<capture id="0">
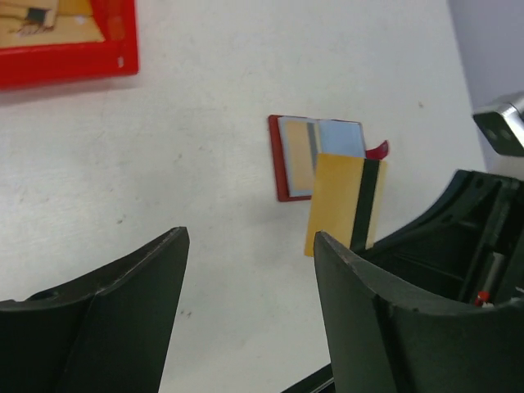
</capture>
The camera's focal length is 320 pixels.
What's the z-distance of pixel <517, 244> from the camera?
approx. 20.5 cm
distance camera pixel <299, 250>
approx. 38.1 cm
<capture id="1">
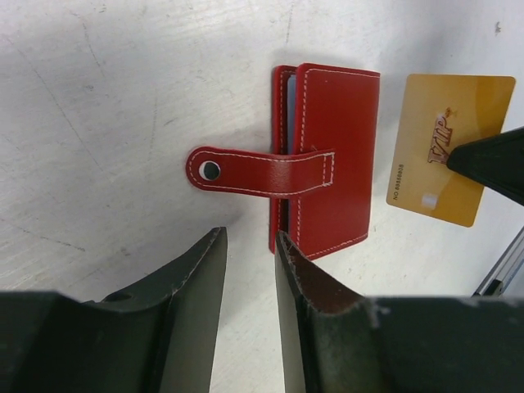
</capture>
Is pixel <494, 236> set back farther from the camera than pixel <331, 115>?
yes
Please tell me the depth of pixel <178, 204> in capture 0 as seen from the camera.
approx. 31.4 cm
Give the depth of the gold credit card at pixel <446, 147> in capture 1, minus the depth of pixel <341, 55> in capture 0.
-27.9 cm
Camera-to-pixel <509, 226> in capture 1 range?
approx. 46.1 cm
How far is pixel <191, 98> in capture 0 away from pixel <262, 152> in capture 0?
approx. 9.7 cm
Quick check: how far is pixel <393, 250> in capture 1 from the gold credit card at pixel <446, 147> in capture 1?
approx. 11.5 cm
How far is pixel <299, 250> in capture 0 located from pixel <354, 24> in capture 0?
approx. 35.9 cm
